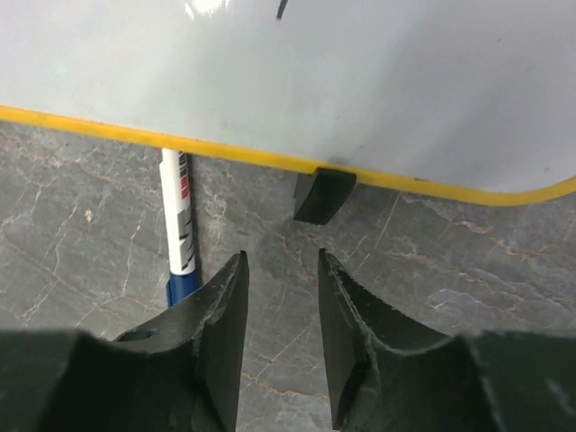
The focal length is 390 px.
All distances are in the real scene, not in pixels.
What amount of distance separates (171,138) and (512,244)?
0.483 ft

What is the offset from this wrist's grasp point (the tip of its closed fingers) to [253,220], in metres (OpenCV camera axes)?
(-0.013, -0.016, 0.012)

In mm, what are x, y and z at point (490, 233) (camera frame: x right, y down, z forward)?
(87, 8, 167)

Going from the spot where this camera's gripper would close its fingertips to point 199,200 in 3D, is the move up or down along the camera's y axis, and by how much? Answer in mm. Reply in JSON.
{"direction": "up", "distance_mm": 24}

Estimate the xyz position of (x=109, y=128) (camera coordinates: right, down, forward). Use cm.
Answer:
(-5.6, -2.8, 12.2)

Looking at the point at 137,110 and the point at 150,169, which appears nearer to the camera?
the point at 137,110

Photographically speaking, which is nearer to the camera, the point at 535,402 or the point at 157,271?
the point at 535,402

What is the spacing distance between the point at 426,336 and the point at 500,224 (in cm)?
11.5

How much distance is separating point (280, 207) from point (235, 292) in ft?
0.202

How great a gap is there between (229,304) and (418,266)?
105 mm

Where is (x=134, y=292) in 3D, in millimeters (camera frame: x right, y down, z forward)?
(-68, 34, 171)

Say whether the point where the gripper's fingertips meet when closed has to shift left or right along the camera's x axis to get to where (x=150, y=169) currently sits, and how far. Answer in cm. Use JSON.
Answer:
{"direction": "left", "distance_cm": 5.3}

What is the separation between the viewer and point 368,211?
0.162 m

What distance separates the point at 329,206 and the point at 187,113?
0.179ft

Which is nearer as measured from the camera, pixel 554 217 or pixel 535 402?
pixel 535 402

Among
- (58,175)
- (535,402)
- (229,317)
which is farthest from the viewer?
(58,175)

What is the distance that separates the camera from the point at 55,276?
168 millimetres

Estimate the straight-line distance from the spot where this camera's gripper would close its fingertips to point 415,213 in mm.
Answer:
59

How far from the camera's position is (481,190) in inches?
5.19

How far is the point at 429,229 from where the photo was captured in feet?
0.543

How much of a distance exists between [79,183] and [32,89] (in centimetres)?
4.7

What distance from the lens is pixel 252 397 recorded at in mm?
191

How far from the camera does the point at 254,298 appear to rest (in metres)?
0.174

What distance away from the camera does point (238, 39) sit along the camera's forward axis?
0.360 ft

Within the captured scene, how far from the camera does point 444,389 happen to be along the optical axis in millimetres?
38

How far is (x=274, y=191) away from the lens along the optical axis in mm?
158

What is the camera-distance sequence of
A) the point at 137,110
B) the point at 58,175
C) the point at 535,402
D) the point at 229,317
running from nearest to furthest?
the point at 535,402 < the point at 229,317 < the point at 137,110 < the point at 58,175
